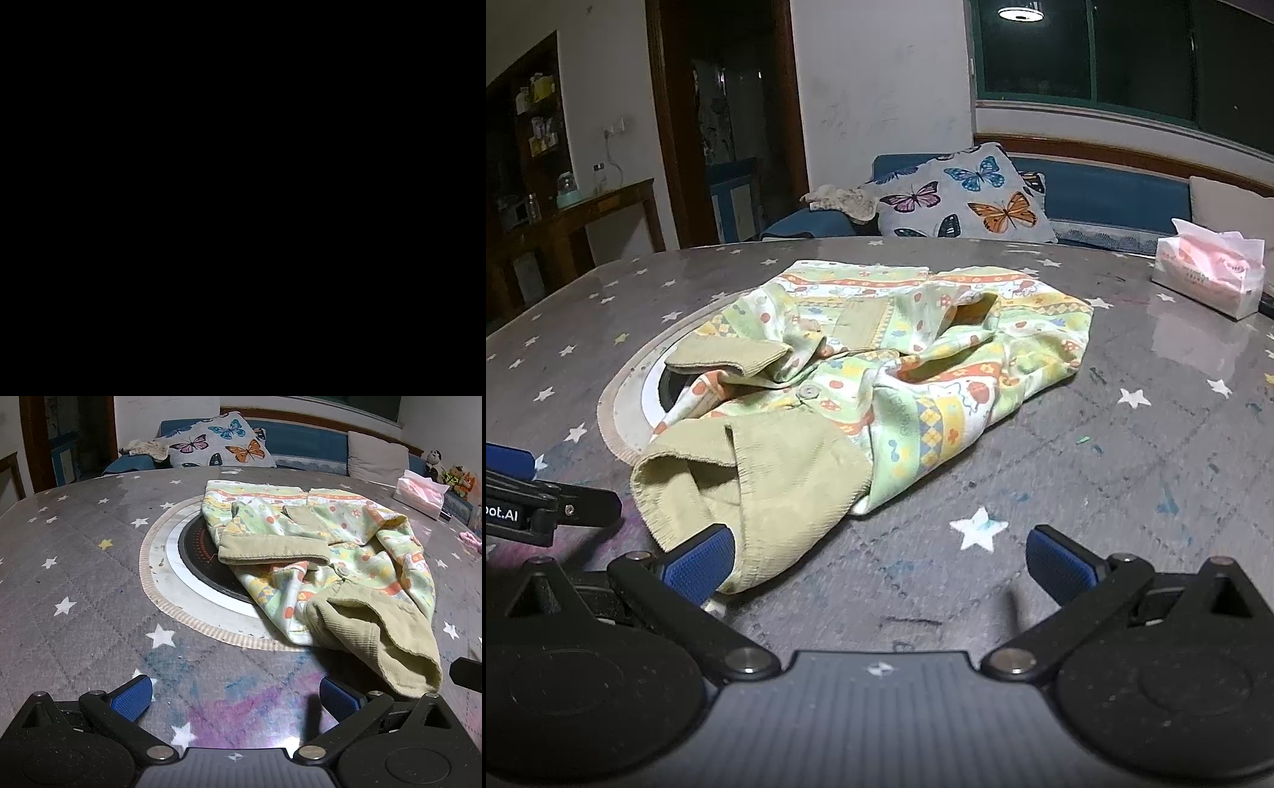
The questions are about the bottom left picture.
[request] how much deeper in the frame is point (124, 516) than the dark round hotplate at pixel (200, 565)
Answer in a sentence.
[reply] Point (124, 516) is farther by 75 mm.
[request] Point (145, 659) — depth? Tell me briefly.
[reply] Approximately 166 mm.
[request] Could you tell me how far apart the table at pixel (60, 565) and the dark round hotplate at pixel (200, 565) really are? Tell me briefly.
[reply] Roughly 167 mm in a straight line.
[request] From the camera's point of view, how much farther is point (306, 639) than point (225, 686)? Tell me briefly.
[reply] Something like 26 mm.
[request] Quick one: depth of point (218, 611)? Tell me briefly.
[reply] About 209 mm.
[request] Depth estimate for the table at pixel (60, 565), please. Tell me briefly.
[reply] Roughly 246 mm from the viewpoint.
[request] Please tell me the depth of point (345, 608) as seen from the camera. Tell me briefly.
[reply] 200 mm, roughly.
[request] Range to point (251, 638)? Answer in a sentence.
[reply] That's 188 mm.
